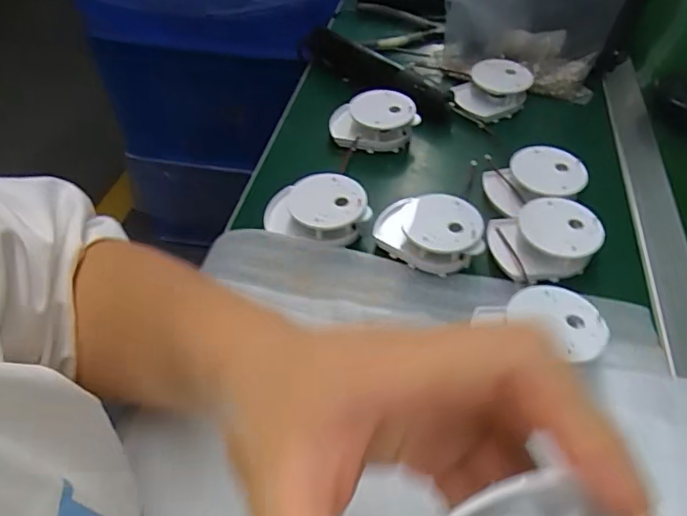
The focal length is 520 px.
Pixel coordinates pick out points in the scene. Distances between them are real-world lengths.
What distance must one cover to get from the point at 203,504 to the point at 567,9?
0.557 m

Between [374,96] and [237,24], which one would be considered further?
[237,24]

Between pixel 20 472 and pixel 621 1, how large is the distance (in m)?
0.602

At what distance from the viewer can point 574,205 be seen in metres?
0.415

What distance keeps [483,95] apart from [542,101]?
0.240 feet

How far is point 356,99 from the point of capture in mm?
531

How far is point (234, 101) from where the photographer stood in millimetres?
1031

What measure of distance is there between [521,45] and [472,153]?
0.516 feet

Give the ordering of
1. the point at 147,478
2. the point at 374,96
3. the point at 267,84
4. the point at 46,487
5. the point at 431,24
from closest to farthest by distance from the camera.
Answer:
1. the point at 46,487
2. the point at 147,478
3. the point at 374,96
4. the point at 431,24
5. the point at 267,84

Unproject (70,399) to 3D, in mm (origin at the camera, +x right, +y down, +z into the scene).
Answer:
(-120, 62, 236)

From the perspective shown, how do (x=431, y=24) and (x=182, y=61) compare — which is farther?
(x=182, y=61)

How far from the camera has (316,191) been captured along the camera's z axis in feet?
1.445

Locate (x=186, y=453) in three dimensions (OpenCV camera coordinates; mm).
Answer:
(-92, 115, 312)

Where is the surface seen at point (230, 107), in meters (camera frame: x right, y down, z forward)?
(-0.221, -0.296, 1.043)

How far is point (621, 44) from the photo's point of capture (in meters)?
0.579

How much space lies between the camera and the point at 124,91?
41.78 inches

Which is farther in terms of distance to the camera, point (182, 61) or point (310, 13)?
point (182, 61)

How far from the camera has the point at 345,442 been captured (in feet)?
0.451

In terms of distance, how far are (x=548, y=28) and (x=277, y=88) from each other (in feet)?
1.766

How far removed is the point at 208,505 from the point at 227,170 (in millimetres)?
944

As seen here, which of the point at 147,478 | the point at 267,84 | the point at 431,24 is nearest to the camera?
the point at 147,478

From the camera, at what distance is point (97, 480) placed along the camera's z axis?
25.0cm

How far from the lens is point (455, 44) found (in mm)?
638
